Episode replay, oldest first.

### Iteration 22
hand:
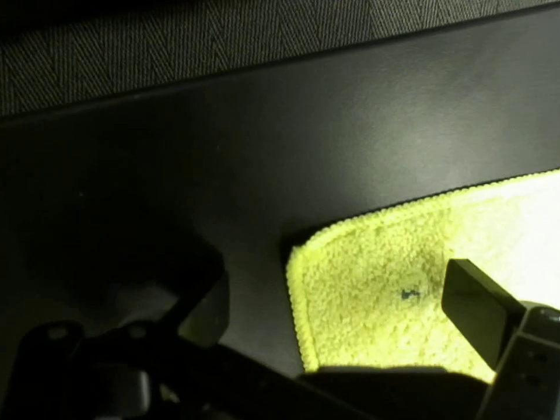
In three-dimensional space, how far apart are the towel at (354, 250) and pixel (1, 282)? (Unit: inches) 4.7
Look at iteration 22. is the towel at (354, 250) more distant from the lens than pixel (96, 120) Yes

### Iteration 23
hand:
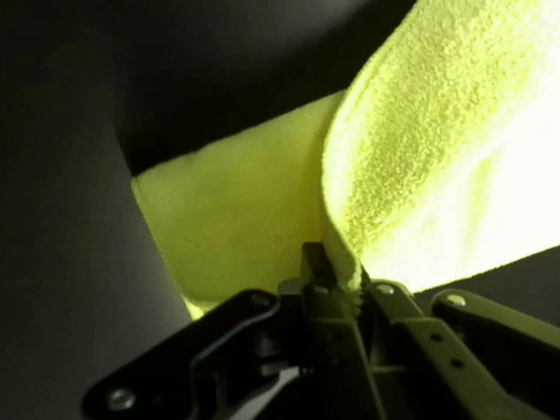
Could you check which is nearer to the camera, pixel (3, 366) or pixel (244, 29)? pixel (244, 29)

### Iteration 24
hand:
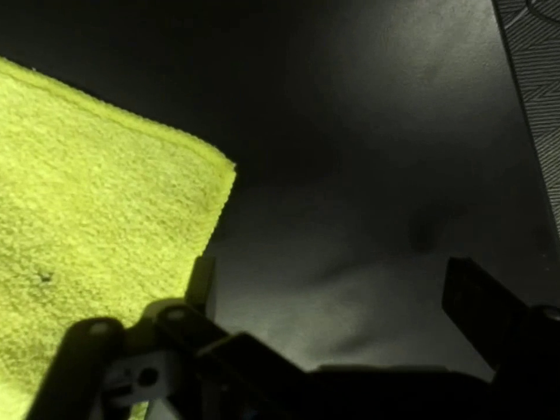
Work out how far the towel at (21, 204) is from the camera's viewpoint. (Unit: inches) 6.8
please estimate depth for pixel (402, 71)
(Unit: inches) 6.7
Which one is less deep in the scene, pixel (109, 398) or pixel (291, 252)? pixel (109, 398)
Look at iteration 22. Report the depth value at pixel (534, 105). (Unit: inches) 6.6
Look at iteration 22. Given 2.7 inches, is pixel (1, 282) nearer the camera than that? No
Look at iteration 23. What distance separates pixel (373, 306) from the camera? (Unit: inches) 5.0
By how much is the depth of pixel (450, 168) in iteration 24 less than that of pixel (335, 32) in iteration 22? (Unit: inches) 29.1
